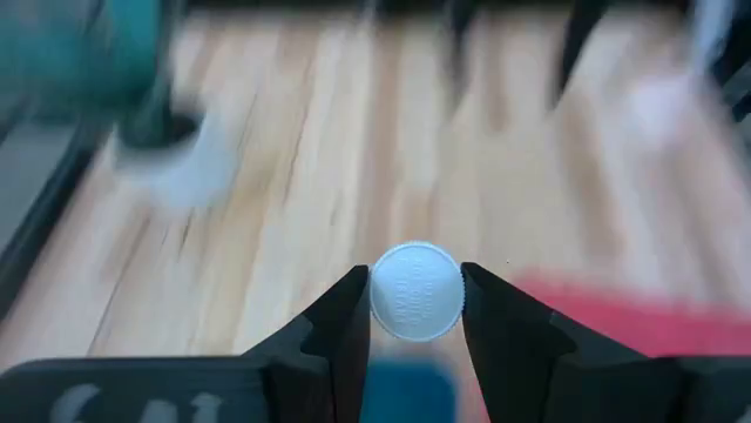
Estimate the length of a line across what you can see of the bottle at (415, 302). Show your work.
Physical size ≈ 2.7 cm
Edges: (415, 241), (415, 342)
Size in pixels = 342 - 241 = 101 px
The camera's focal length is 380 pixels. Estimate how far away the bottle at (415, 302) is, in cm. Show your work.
Distance = focal length × physical size / size in pixels = 380 × 2.7 / 101 = 10.2 cm
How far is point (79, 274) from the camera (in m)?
0.374
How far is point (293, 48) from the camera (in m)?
0.543
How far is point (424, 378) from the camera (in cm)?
26.4
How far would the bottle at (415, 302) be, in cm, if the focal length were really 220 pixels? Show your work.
Distance = focal length × physical size / size in pixels = 220 × 2.7 / 101 = 5.9 cm
